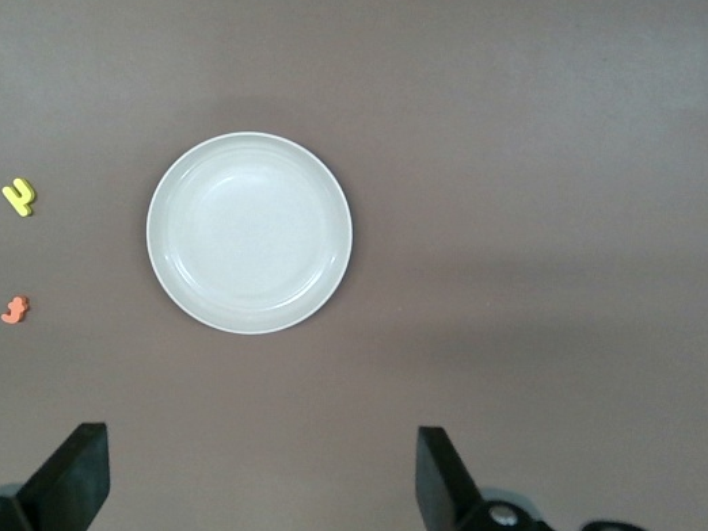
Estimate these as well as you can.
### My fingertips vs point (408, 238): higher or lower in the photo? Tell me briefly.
In the photo, the fingertips appear lower than point (408, 238).

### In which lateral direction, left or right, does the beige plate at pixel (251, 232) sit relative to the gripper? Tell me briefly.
Left.

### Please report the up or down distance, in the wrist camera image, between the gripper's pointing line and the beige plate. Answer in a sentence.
I'd say 32 millimetres up.

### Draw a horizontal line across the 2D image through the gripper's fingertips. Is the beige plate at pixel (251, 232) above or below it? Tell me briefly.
The beige plate at pixel (251, 232) appears above the gripper's fingertips in the 2D image.

